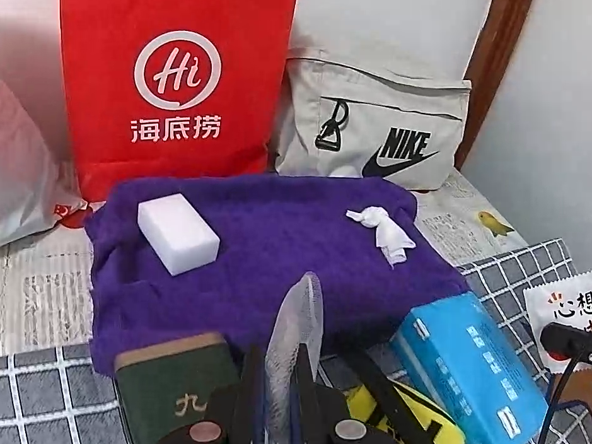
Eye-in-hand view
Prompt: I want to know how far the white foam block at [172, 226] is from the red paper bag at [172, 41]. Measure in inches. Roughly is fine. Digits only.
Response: 7

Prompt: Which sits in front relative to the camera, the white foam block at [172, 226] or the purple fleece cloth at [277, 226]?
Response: white foam block

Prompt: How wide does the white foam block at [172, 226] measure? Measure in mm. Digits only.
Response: 55

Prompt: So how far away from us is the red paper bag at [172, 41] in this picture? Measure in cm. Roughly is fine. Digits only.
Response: 31

